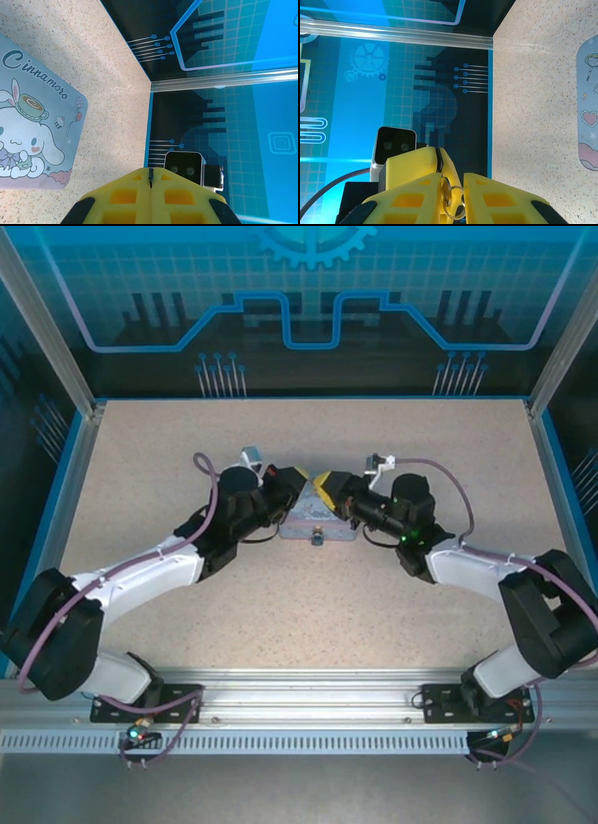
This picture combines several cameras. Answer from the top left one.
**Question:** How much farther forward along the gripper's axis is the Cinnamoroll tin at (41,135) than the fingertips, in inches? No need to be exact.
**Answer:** 4

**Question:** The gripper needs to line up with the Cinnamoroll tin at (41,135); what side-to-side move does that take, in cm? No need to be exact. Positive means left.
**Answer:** +12

